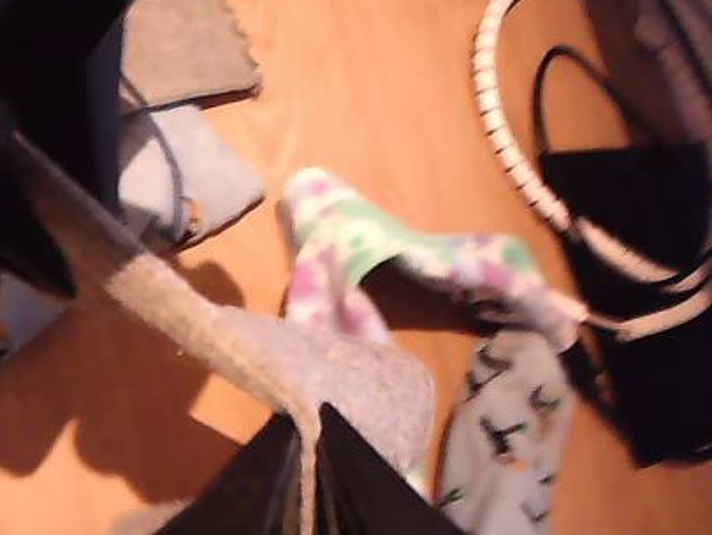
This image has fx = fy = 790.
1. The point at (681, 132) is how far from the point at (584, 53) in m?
about 0.087 m
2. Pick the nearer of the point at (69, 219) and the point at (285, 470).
the point at (285, 470)
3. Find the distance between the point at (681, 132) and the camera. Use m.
about 0.547 m
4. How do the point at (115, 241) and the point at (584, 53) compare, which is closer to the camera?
the point at (115, 241)
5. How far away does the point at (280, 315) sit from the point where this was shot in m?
about 0.350 m
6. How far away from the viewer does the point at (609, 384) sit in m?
about 0.438 m
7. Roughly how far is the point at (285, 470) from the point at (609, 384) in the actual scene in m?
about 0.364 m
